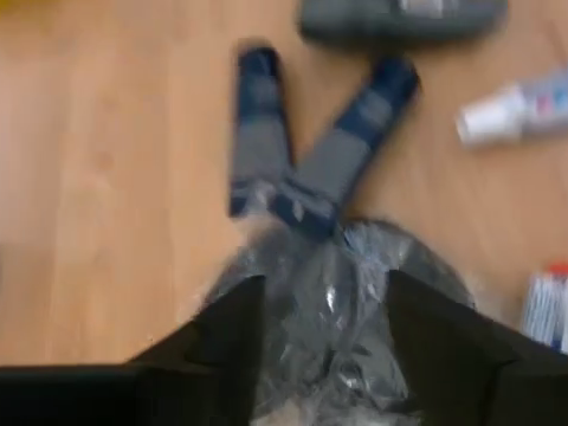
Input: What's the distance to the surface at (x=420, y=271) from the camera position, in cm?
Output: 16.7
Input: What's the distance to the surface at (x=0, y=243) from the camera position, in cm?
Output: 28.1
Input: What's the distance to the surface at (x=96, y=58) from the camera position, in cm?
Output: 31.8
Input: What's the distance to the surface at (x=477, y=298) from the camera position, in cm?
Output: 17.2
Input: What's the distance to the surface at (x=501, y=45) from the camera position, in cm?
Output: 21.0
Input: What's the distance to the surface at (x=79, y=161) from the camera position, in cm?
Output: 28.3
